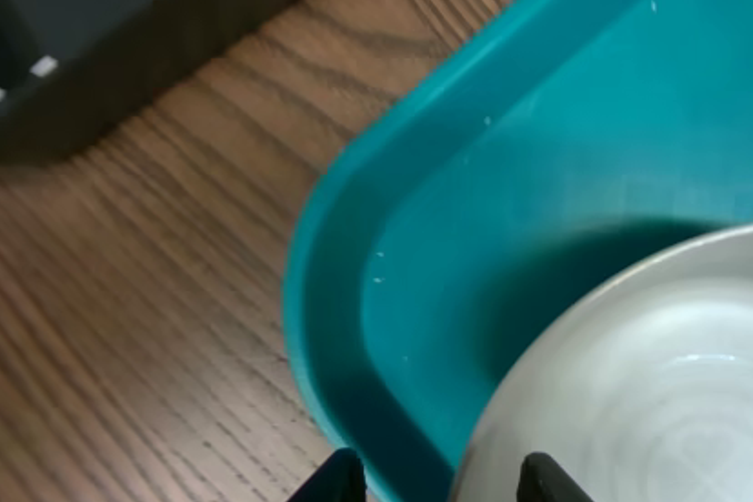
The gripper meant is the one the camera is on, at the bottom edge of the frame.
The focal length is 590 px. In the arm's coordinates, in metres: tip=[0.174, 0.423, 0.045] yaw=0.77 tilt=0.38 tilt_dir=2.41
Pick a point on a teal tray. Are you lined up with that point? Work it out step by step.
Teal tray: pixel (721, 84)
Spot straight below the gripper: (444, 397)
Error right in the picture ≈ 0.065 m
Error up in the picture ≈ 0.077 m
Picture right, in the arm's axes = (cos(yaw), sin(yaw)) = (cos(0.77), sin(0.77)) = (0.718, 0.696)
Picture up, in the arm's axes = (-sin(yaw), cos(yaw)) = (-0.696, 0.718)
Move = error right * picture right + error up * picture up = 0.065 * (0.718, 0.696) + 0.077 * (-0.696, 0.718) = (-0.007, 0.101) m
Goal = tip + move = (0.174, 0.423) + (-0.007, 0.101) = (0.167, 0.524) m
Length of the move = sqrt((-0.007)^2 + 0.101^2) = 0.101 m
Lined up (within 0.02 m)? 0.101 >= 0.02, so no
